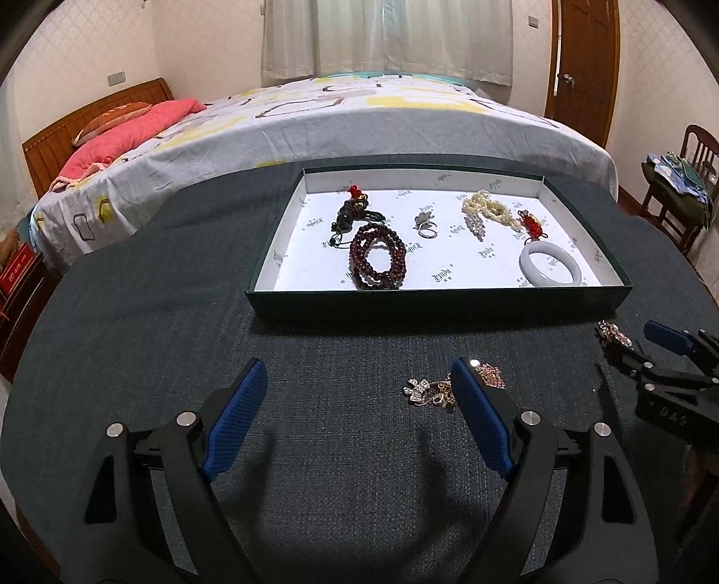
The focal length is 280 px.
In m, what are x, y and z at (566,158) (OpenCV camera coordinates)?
(0.457, -0.291, 0.432)

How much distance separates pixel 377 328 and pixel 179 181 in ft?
1.892

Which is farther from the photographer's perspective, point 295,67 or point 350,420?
point 295,67

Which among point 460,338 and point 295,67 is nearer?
point 460,338

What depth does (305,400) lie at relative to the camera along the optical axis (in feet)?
0.515

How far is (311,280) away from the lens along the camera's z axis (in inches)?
8.87

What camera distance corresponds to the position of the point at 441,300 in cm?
16.9

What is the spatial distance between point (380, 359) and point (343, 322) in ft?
0.121

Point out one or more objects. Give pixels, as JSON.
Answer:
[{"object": "gold chain", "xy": [433, 391]}]

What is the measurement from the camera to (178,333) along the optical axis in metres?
0.193

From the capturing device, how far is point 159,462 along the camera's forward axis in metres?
0.054

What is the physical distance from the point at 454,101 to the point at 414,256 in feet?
1.747

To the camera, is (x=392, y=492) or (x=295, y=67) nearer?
(x=392, y=492)

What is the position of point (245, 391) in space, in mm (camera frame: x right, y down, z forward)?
(-42, 37, 90)

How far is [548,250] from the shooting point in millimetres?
233

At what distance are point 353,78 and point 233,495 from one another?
175.6 centimetres

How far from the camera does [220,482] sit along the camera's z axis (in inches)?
4.66

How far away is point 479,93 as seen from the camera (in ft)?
4.667
